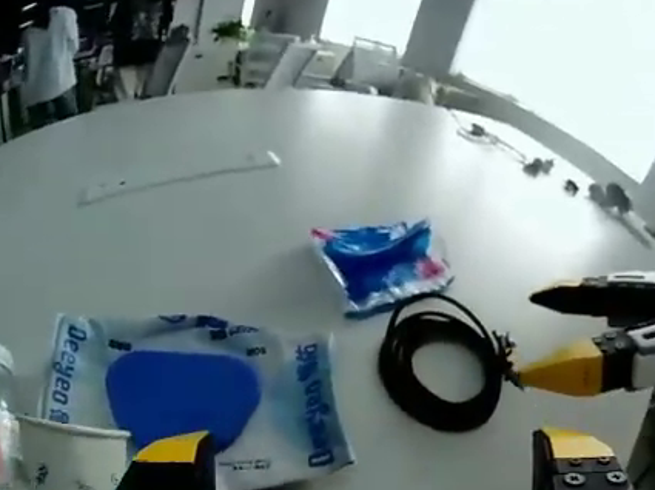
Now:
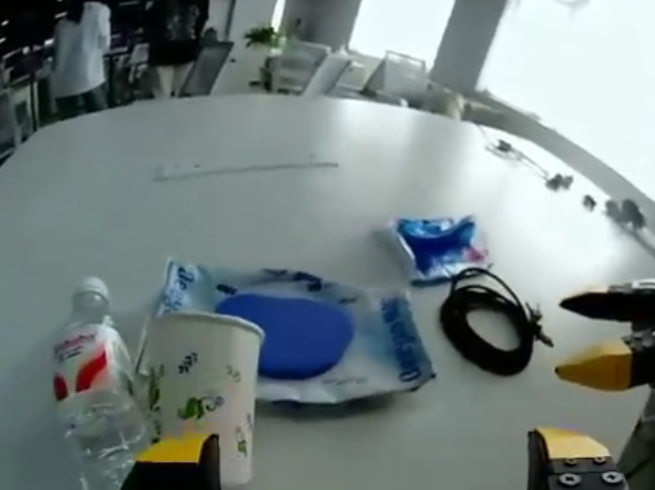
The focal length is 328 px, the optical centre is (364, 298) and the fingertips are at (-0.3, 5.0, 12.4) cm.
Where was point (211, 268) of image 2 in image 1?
[103, 322]
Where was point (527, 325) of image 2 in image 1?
[495, 361]
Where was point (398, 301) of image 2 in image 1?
[318, 348]
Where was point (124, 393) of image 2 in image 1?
[18, 483]
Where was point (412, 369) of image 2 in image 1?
[324, 450]
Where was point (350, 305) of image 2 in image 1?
[259, 357]
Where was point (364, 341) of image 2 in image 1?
[272, 407]
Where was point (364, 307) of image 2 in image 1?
[276, 359]
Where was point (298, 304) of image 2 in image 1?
[198, 359]
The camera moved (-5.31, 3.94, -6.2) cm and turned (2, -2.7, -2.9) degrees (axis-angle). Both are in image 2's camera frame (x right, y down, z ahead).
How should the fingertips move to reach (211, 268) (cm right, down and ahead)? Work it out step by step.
Same point in image 1: (103, 322)
Lens distortion: too large to triangulate
Depth ≈ 25.4 cm
Right of the camera ≈ -12.8 cm
Down from the camera ≈ -2.5 cm
Offset = (right, down, depth) - fingertips = (-12.8, -2.5, 25.4) - (-0.3, 5.0, 12.4) = (-12.5, -7.5, 13.0) cm
Between the fingers? no
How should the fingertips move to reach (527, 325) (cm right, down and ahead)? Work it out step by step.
Same point in image 1: (495, 361)
Lens distortion: large, but it mostly cancels out here
With the camera's turn undone = (495, 361) rotated by (-2, 2.7, 2.9) degrees = (511, 382)
Shift in y = 382 - 325 = 57 px
Pixels from centre = 382 - 298 = 84 px
Depth = (focal length × move down - pixels from centre × move ahead) / shift = (328 × 3.94 - 84 × (-6.2)) / 57 = (1292.32 - (-520.8)) / 57 = 1813.12 / 57 = 31.8 cm
Right of the camera ≈ 17.4 cm
Down from the camera ≈ 2.9 cm
Offset = (right, down, depth) - fingertips = (17.4, 2.9, 31.8) - (-0.3, 5.0, 12.4) = (17.7, -2.1, 19.4) cm
Between the fingers? no
